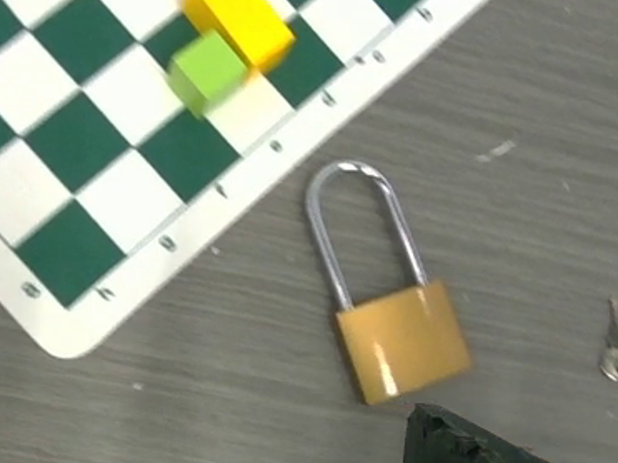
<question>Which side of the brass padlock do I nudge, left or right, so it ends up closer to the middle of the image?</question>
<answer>right</answer>
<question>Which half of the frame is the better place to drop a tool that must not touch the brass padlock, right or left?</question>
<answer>left</answer>
